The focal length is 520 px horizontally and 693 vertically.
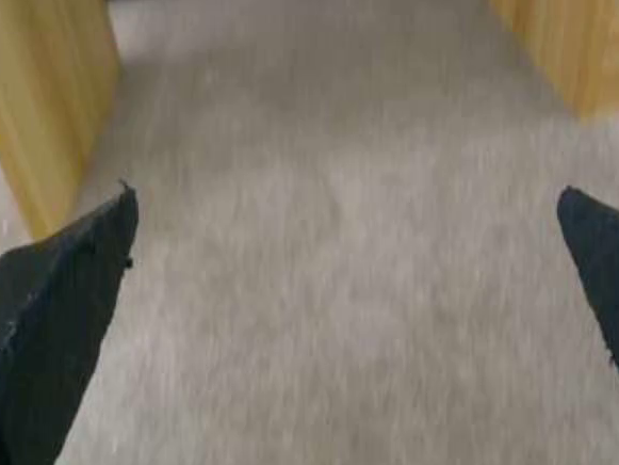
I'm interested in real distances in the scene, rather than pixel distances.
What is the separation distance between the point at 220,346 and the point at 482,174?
1.085ft

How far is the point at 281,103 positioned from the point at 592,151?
408 mm

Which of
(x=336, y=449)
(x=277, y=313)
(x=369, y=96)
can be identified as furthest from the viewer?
(x=369, y=96)

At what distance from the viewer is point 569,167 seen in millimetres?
582

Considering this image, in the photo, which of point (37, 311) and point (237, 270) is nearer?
point (37, 311)

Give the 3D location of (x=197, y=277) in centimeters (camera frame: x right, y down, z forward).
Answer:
(-12.1, 3.6, 56.0)

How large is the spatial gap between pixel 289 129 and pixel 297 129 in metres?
0.012

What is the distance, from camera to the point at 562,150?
1.975 feet

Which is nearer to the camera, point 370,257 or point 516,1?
point 370,257

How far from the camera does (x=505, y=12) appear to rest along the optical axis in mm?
796

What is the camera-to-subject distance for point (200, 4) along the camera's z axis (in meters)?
1.034

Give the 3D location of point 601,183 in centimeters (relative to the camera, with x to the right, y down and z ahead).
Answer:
(31.8, -4.0, 55.9)

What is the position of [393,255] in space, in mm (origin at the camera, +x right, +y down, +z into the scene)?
(88, 18, 540)

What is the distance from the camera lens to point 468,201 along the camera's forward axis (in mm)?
574

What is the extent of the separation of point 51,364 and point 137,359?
440 mm

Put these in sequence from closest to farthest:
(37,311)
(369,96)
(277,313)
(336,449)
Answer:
(37,311), (336,449), (277,313), (369,96)

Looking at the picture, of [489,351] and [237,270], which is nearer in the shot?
[489,351]

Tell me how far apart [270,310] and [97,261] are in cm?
41.7

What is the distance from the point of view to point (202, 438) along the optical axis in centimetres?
44.1

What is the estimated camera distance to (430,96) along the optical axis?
0.711m

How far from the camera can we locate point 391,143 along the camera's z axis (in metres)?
0.658

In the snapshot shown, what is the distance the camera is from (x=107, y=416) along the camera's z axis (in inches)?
18.34

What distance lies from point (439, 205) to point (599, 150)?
19.7 centimetres
